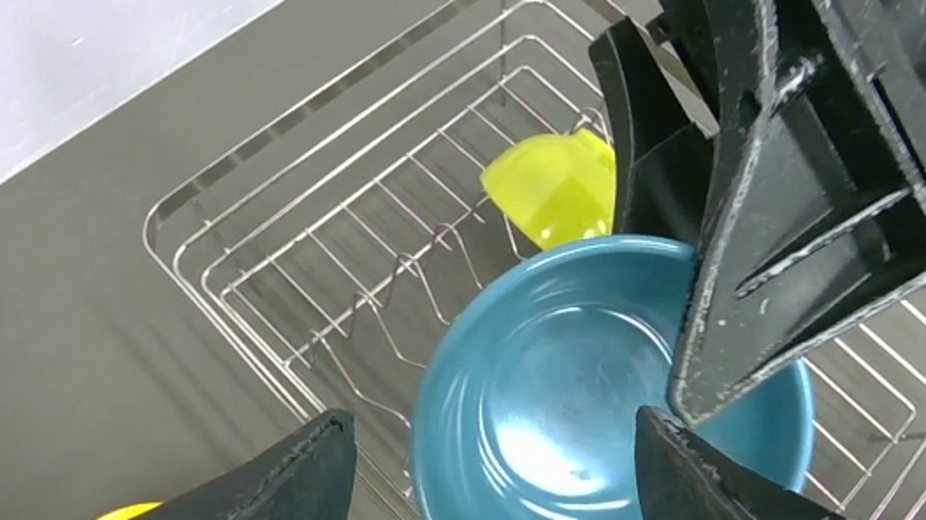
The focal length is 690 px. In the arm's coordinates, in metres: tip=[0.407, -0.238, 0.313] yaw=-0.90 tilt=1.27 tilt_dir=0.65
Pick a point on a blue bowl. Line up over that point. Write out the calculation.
Blue bowl: at (538, 380)
Where the gripper would land: (477, 479)
Offset right in the picture ≈ 0.018 m
Offset up in the picture ≈ 0.031 m
Picture right, in the arm's axes = (cos(yaw), sin(yaw)) = (cos(-0.90), sin(-0.90)) = (0.622, -0.783)
Picture up, in the arm's axes = (-sin(yaw), cos(yaw)) = (0.783, 0.622)
Move = offset right * picture right + offset up * picture up = 0.018 * (0.622, -0.783) + 0.031 * (0.783, 0.622) = (0.035, 0.005) m
Target = tip + move = (0.407, -0.238) + (0.035, 0.005) = (0.442, -0.233) m
Length of the move = sqrt(0.035^2 + 0.005^2) = 0.035 m
Lined up already (within 0.02 m)? 0.035 >= 0.02, so no
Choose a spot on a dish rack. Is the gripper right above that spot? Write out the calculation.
Dish rack: at (334, 239)
Where the gripper would land: (477, 479)
Offset right in the picture ≈ -0.091 m
Offset up in the picture ≈ 0.202 m
Picture right, in the arm's axes = (cos(yaw), sin(yaw)) = (cos(-0.90), sin(-0.90)) = (0.622, -0.783)
Picture up, in the arm's axes = (-sin(yaw), cos(yaw)) = (0.783, 0.622)
Move = offset right * picture right + offset up * picture up = -0.091 * (0.622, -0.783) + 0.202 * (0.783, 0.622) = (0.102, 0.197) m
Target = tip + move = (0.407, -0.238) + (0.102, 0.197) = (0.509, -0.041) m
Length of the move = sqrt(0.102^2 + 0.197^2) = 0.222 m
Lined up (within 0.02 m)? 0.222 >= 0.02, so no
